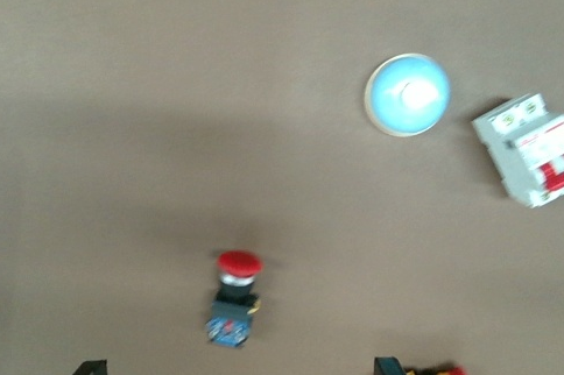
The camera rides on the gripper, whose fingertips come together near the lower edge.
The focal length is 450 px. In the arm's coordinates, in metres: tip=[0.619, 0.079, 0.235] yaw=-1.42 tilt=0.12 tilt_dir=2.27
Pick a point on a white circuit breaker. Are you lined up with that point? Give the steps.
White circuit breaker: pixel (541, 158)
Where the gripper would land: (283, 222)
Error right in the picture: about 0.181 m
Error up in the picture: about 0.060 m
Picture right, in the arm's axes = (cos(yaw), sin(yaw)) = (cos(-1.42), sin(-1.42)) = (0.150, -0.989)
Picture up, in the arm's axes = (-sin(yaw), cos(yaw)) = (0.989, 0.150)
Move = error right * picture right + error up * picture up = 0.181 * (0.150, -0.989) + 0.060 * (0.989, 0.150) = (0.086, -0.170) m
New position = tip + move = (0.619, 0.079) + (0.086, -0.170) = (0.705, -0.091) m
Length of the move = sqrt(0.086^2 + (-0.170)^2) = 0.191 m
Lined up (within 0.02 m)? 0.191 >= 0.02, so no
